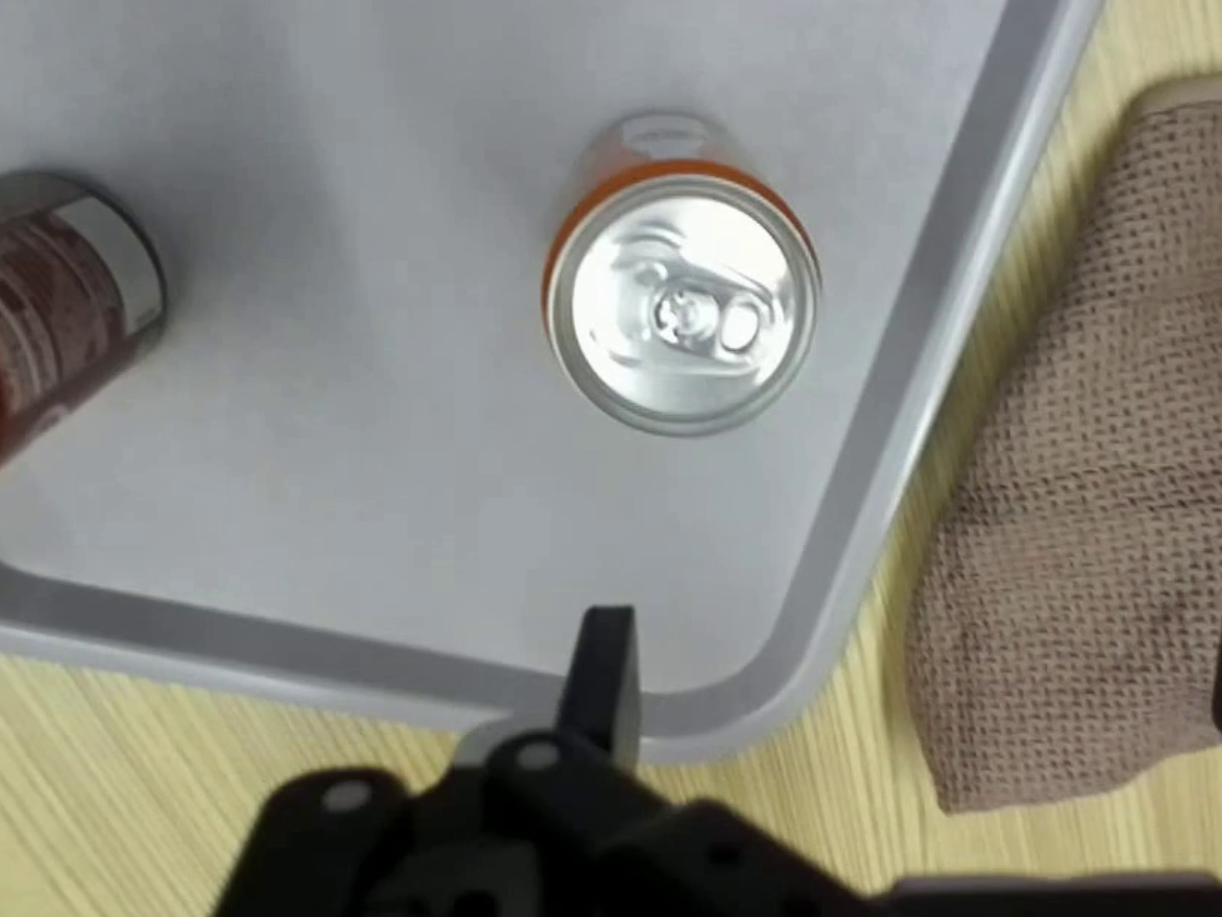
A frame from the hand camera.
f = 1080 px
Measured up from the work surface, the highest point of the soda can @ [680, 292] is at 0.106 m.
